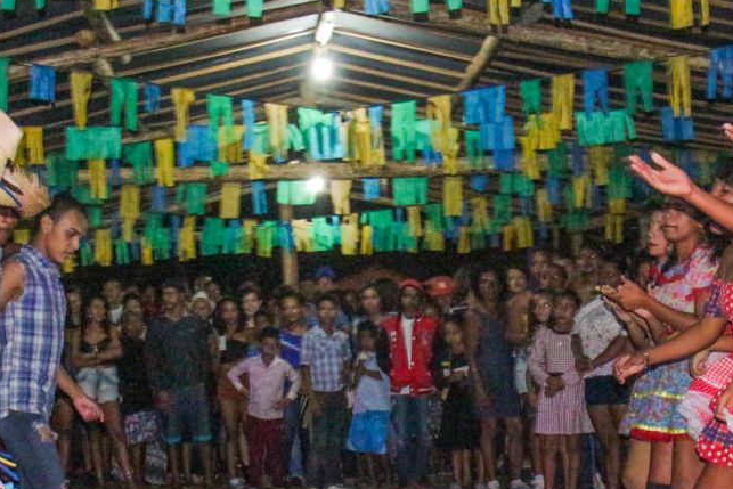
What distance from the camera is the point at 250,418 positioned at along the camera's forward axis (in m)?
12.8

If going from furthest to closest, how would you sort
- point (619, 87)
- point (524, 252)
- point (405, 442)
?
point (524, 252) > point (619, 87) > point (405, 442)

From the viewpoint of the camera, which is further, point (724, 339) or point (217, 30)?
point (217, 30)

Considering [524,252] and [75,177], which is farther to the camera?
[524,252]

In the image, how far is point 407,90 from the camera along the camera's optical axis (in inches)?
674

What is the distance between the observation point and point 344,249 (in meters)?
19.2

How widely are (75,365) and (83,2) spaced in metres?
3.56

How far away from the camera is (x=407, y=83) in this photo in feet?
55.0

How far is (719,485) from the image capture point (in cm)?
484

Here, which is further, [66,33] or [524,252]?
[524,252]

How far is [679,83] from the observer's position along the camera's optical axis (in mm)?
11317

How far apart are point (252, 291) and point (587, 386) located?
5.02 meters

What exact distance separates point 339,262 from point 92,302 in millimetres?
12388

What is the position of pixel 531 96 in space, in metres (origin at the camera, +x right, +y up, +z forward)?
(1.58, 1.41, 13.48)

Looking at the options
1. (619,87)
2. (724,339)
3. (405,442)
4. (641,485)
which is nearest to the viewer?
(724,339)

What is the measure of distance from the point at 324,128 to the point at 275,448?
363 cm

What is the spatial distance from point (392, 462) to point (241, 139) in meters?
4.14

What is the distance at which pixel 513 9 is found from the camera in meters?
12.5

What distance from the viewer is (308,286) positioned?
1694cm

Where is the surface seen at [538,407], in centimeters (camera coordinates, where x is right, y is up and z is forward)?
(131, -124, 1049)

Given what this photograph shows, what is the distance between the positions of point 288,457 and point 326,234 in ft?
20.8

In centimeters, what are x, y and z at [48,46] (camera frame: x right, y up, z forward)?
(-281, 174, 1263)

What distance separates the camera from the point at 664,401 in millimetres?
5577
